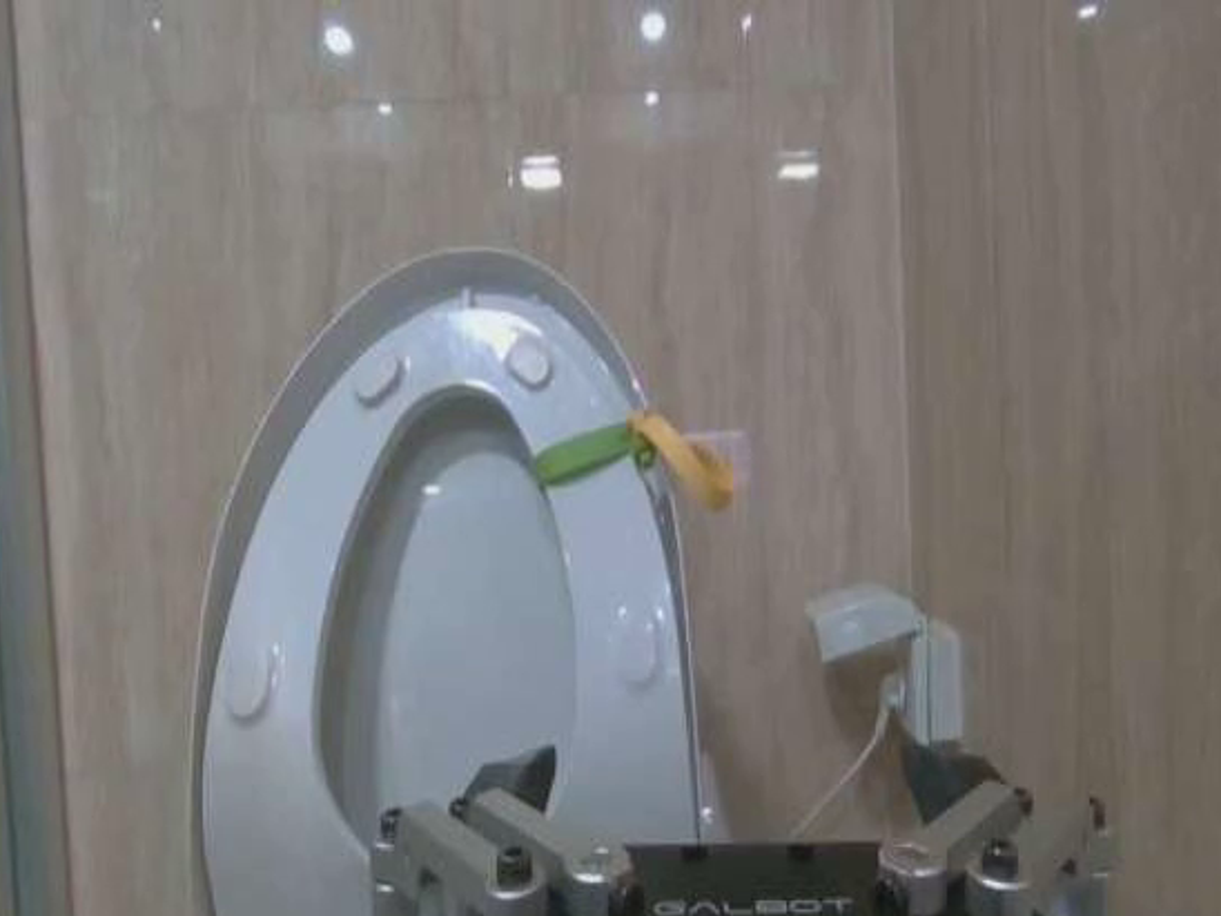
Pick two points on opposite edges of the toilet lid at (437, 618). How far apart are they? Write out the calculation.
Real size ≈ 37.8 cm
Edge pixels: (201, 640), (683, 597)
Apparent size = sqrt((683 - 201)^2 + (640 - 597)^2) = 484 px
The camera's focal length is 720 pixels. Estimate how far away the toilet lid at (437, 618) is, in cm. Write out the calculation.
Distance from the camera = focal length * real size / apparent size = 720 * 37.8 / 484 = 56.2 cm
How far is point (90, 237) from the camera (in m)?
0.86
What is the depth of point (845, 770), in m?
0.93
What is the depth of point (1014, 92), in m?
0.62
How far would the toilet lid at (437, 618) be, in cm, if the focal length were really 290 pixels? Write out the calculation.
Distance from the camera = focal length * real size / apparent size = 290 * 37.8 / 484 = 22.6 cm
